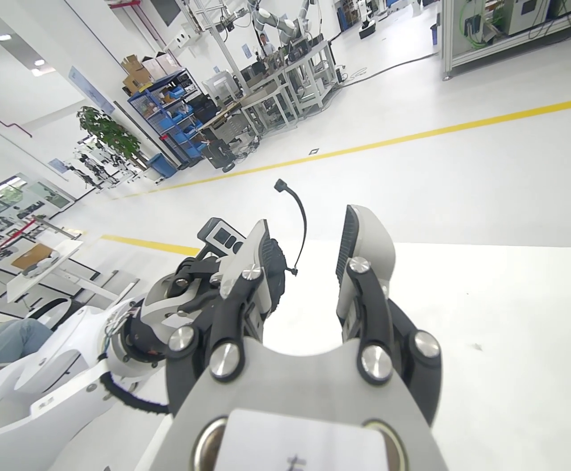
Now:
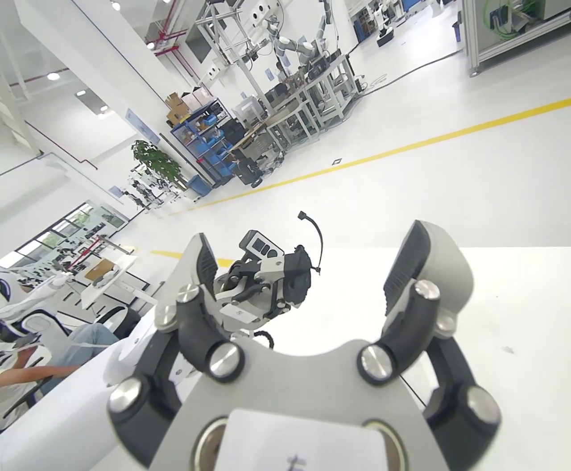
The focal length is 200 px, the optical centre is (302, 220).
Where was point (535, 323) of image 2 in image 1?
[502, 320]
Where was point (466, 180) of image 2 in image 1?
[433, 179]
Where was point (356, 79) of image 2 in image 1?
[337, 69]
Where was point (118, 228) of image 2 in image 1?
[61, 208]
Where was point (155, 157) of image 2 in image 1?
[107, 129]
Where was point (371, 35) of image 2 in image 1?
[353, 26]
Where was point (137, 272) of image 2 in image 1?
[83, 260]
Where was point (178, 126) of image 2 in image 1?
[137, 96]
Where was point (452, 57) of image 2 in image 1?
[428, 59]
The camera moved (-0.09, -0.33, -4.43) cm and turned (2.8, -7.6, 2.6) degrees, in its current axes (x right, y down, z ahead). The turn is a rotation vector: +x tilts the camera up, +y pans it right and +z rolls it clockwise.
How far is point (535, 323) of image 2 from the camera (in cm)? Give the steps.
In image 1: (502, 320)
Lens distortion: small
Corrected for the turn = (502, 320) rotated by (-2.8, 7.6, -2.6) degrees = (577, 339)
Shift in x = 577 - 535 = 42 px
Pixels from centre = 577 - 302 = 275 px
Depth = (focal length * move right - pixels from centre * move ahead) / shift = (200 * (-0.09) - 275 * (-4.43)) / 42 = (-18 - (-1218.25)) / 42 = 1200.25 / 42 = 28.6 cm
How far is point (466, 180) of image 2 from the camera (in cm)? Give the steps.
In image 1: (433, 179)
Lens distortion: small
Corrected for the turn = (433, 179) rotated by (-2.8, 7.6, -2.6) degrees = (471, 178)
Shift in x = 471 - 466 = 5 px, too small to triangulate
Depth by eye ≈ 136.3 cm
